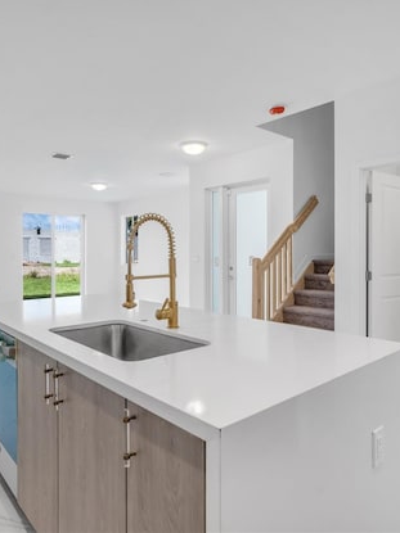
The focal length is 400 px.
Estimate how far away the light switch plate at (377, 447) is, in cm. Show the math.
Opposite edges: (377, 426), (377, 468)
Real size ≈ 13.2 cm
Apparent size = 468 - 426 = 42 px
Depth = focal length * real size / apparent size = 400 * 13.2 / 42 = 125.7 cm
